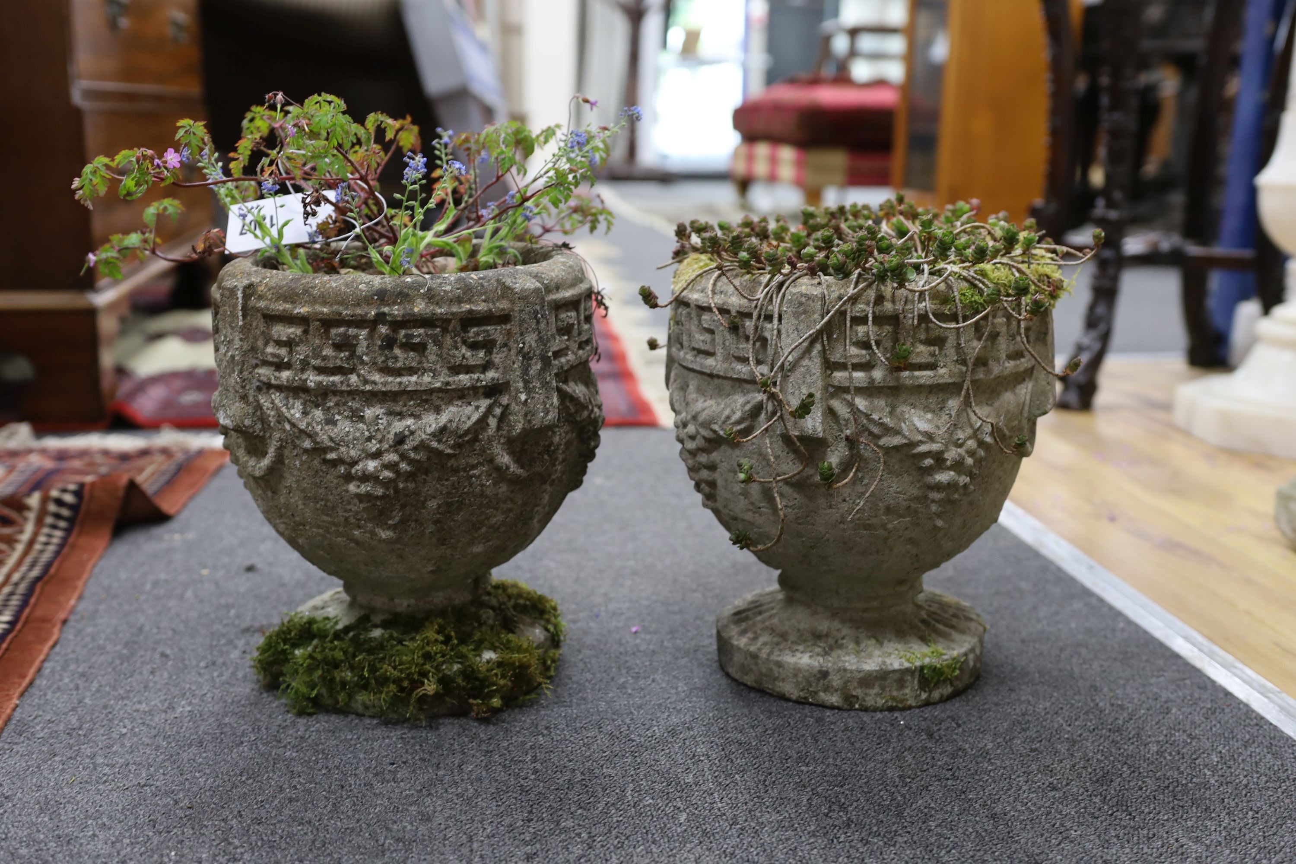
Prompt: Please verify whether the lens is less than 1 meter from the stone urn on pedestal at (853, 464). Reply YES or NO.
Response: NO

Prompt: please estimate depth for the moss pad under planter at (415, 657)
Answer in m. Roughly is fine.
Response: 1.4 meters

Prompt: In this photo, does the surface at (466, 550) lie less than 0.61 meters from the point the shot was taken from? Reply YES or NO.
Response: NO

